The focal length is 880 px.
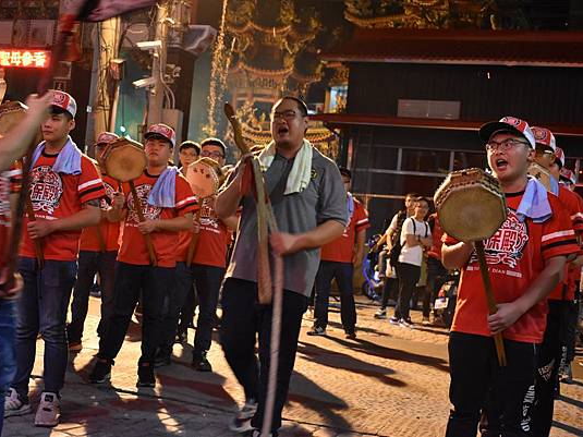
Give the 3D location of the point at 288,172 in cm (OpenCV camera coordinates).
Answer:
(-2, -28, 544)

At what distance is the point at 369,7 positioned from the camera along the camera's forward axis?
30.1 m

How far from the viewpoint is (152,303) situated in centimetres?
727

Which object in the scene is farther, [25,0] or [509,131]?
[25,0]

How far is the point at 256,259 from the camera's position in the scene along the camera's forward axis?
542cm

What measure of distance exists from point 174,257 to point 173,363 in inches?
64.2

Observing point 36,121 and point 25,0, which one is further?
point 25,0

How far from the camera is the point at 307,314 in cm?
1487

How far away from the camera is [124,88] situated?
27.1 meters

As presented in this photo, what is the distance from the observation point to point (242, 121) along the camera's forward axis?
3945 centimetres

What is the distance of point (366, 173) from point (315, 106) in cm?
1547

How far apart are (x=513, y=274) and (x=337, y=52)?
781 inches

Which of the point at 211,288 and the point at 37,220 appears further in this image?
the point at 211,288

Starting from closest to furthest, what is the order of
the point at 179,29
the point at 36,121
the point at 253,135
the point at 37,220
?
the point at 36,121 < the point at 37,220 < the point at 179,29 < the point at 253,135

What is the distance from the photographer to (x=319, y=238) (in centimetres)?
531

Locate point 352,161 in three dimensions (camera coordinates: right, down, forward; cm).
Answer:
(163, -152, 2353)

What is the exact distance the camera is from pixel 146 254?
731 centimetres

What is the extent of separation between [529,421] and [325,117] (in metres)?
18.1

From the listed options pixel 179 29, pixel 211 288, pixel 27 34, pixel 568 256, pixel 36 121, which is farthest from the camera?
pixel 27 34

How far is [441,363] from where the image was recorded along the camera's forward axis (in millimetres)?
10468

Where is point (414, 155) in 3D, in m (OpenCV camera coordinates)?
(3.27, -1.68, 23.34)

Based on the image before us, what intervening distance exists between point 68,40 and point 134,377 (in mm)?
4505

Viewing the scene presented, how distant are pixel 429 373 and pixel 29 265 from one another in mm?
5191
